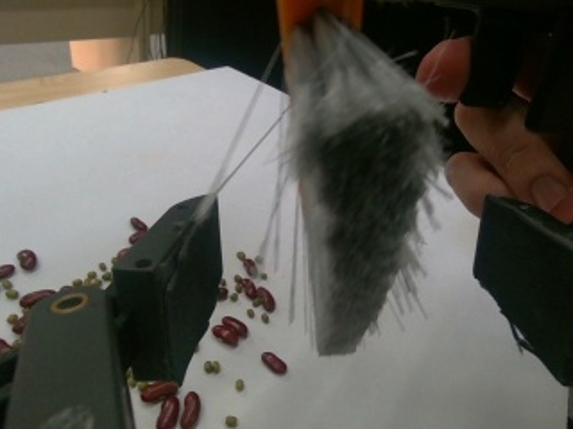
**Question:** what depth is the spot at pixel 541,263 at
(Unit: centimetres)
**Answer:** Around 7 cm.

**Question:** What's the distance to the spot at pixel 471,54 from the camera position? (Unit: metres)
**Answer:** Around 0.12 m.

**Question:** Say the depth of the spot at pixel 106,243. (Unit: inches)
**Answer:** Around 10 in.

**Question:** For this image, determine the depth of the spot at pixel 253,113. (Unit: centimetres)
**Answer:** Around 47 cm.

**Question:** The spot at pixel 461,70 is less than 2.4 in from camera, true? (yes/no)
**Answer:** No.

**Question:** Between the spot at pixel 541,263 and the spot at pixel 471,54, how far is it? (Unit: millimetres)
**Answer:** Around 73 mm.

